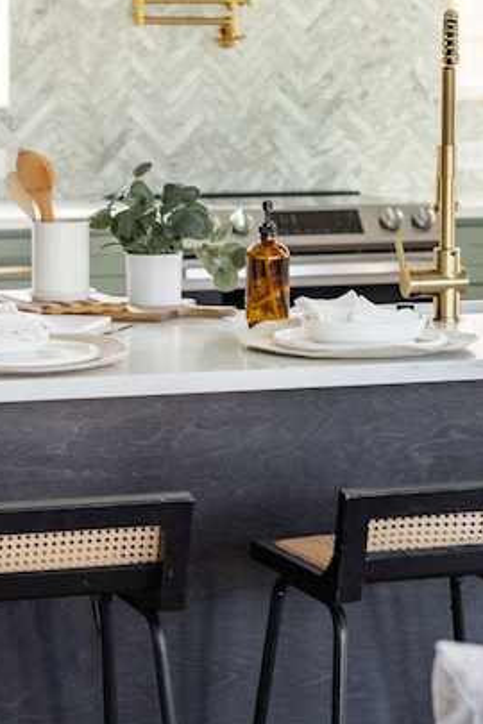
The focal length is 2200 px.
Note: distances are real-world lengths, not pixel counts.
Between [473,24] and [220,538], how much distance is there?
3573mm

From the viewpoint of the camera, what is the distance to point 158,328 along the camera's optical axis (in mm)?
3714

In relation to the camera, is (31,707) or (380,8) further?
(380,8)

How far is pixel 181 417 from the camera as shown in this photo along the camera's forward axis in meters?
3.31

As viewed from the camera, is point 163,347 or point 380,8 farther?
point 380,8

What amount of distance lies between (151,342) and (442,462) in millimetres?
506

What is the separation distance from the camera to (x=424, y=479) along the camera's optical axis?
344 cm

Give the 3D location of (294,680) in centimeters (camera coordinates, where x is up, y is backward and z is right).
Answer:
(-50, -346, 8)

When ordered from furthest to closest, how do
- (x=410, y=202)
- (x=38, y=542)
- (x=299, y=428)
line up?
(x=410, y=202), (x=299, y=428), (x=38, y=542)

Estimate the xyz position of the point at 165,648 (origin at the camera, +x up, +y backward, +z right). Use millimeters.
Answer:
(-379, -2945, -100)

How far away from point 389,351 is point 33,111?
9.80 feet

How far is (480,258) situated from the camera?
5.92 meters

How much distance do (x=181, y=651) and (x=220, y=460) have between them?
0.99 feet

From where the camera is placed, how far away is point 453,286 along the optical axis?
3.68 metres

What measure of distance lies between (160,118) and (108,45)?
0.83 feet

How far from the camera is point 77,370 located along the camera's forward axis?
3.23 m

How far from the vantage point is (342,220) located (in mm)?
5797

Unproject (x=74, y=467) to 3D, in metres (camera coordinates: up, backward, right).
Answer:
(-0.15, -3.26, -0.25)

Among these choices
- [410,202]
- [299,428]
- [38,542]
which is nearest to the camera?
[38,542]

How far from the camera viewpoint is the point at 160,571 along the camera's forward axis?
9.56 feet

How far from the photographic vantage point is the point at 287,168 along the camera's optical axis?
251 inches

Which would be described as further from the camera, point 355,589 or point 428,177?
point 428,177

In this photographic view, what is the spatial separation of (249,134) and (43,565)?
3.57m
